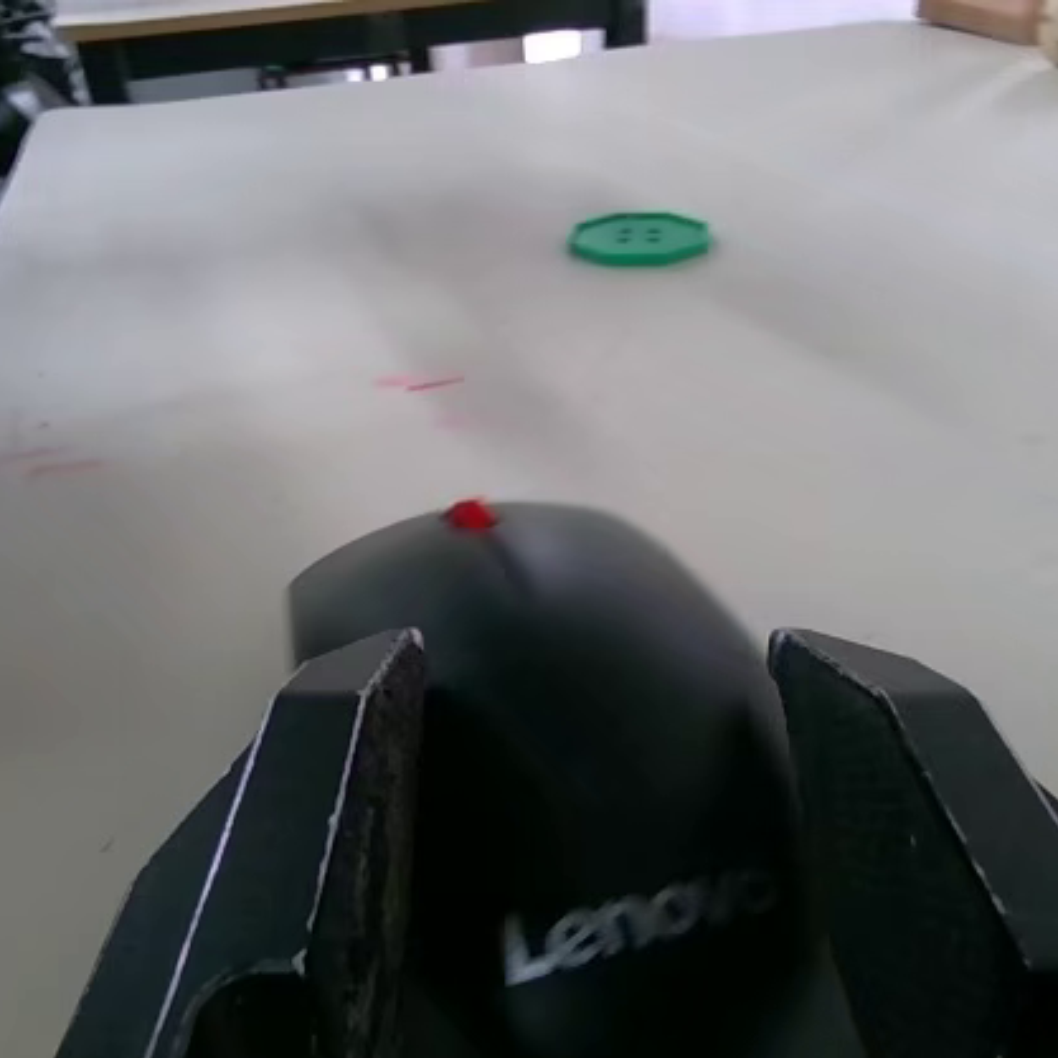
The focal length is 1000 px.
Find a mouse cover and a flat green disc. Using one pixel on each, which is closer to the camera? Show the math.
Mouse cover: pixel (607, 841), depth ≈ 8.5 cm
Flat green disc: pixel (643, 242), depth ≈ 31.1 cm
Comparison: 8.5 < 31.1
Closer: mouse cover
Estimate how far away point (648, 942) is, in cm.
8.1
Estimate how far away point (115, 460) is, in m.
0.221
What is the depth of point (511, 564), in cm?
11.8
